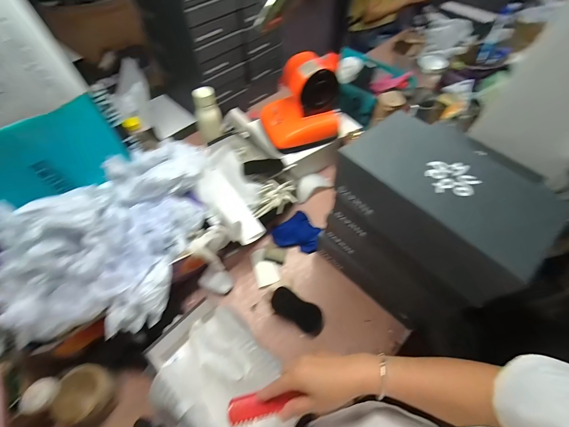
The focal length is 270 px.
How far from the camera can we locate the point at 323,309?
26.20 inches

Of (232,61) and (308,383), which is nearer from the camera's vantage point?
(308,383)

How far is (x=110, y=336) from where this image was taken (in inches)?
19.39

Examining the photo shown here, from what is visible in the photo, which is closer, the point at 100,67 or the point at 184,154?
the point at 184,154

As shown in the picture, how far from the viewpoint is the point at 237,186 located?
71.8cm

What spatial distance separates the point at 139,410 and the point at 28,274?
357 millimetres

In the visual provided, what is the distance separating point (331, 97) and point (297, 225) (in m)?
0.370

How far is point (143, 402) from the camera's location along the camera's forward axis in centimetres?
58.1

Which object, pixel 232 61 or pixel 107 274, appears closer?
pixel 107 274

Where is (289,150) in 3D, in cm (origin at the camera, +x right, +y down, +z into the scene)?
(1.4, -18.4, 78.9)

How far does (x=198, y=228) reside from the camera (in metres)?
0.613

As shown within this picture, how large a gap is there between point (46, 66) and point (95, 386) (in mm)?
583

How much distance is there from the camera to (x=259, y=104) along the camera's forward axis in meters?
1.098

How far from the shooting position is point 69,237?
52.2cm

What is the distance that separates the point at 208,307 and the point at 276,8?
65.2 cm

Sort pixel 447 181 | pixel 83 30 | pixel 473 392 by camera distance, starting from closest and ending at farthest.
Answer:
pixel 473 392
pixel 447 181
pixel 83 30

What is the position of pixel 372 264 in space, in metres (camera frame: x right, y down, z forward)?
(0.193, 0.111, 0.594)

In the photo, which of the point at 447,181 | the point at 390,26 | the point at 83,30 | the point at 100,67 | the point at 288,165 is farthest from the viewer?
the point at 100,67

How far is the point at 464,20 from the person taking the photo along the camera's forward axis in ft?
4.557

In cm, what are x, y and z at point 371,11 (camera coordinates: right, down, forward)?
(50.5, -117.1, 157.5)

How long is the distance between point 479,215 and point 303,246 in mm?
411

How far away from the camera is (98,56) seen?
2172 mm

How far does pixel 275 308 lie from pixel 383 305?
26.6cm
